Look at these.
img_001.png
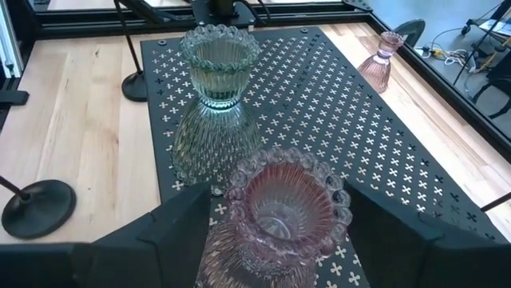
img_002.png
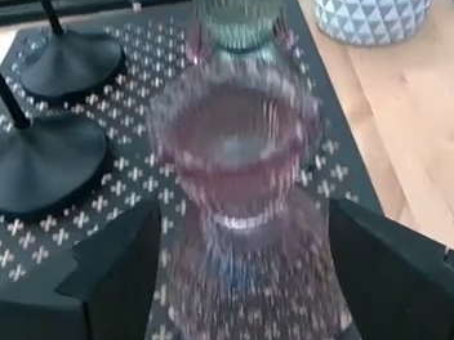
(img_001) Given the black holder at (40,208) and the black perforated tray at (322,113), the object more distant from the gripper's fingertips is the black holder.
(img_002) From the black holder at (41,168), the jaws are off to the right as seen in the photo.
